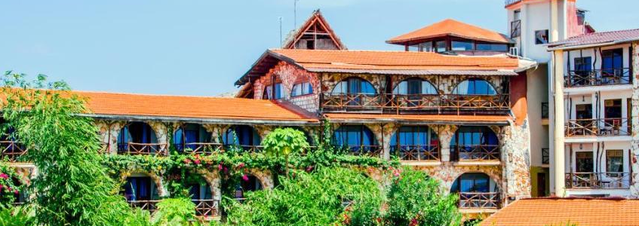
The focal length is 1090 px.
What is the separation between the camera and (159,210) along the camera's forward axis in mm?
42071

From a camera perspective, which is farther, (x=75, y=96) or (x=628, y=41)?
(x=628, y=41)

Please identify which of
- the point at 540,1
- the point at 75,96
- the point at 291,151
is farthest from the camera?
the point at 540,1

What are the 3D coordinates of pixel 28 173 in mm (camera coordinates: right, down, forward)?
(-11157, 2328, 42461)

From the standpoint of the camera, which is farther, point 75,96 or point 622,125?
point 622,125

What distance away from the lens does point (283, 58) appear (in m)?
49.2

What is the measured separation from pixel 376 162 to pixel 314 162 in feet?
9.69

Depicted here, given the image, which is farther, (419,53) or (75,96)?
(419,53)

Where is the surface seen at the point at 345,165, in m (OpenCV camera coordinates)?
(1.12, 2.29, 47.65)

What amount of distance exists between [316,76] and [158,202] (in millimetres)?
9248

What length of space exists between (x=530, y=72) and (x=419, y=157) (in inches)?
290

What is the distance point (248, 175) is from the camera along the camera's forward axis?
46.9m

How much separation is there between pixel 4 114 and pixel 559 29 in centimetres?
2866

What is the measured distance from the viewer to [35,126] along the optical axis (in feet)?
105

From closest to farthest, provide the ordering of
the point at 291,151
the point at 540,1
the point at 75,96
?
the point at 75,96 < the point at 291,151 < the point at 540,1

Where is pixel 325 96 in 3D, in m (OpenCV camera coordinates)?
(0.27, -0.75, 48.01)

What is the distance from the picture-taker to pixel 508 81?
49534 millimetres

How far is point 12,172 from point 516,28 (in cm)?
2614

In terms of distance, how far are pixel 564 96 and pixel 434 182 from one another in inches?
581

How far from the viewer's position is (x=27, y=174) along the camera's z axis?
139 feet

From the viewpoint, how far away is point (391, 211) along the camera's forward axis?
36.1 meters

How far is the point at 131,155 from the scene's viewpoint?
44218mm

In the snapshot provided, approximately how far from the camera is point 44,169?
32.4 meters
